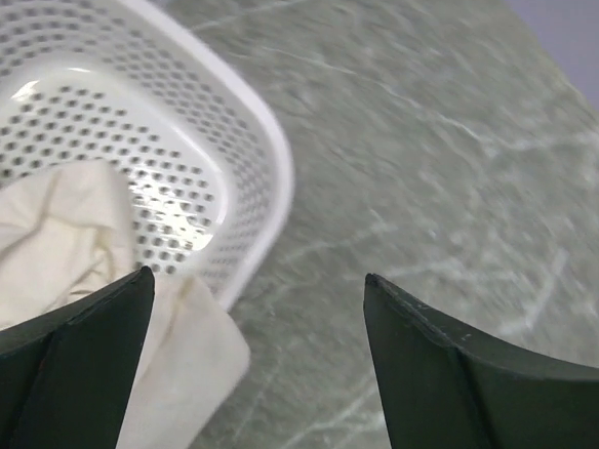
Q: fingertips to the cloth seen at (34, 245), forward component along the gripper's pointing direction only (centimetres)?
A: 7.1 cm
Q: Side of the cloth with respect to the end effector: left or right?
A: left
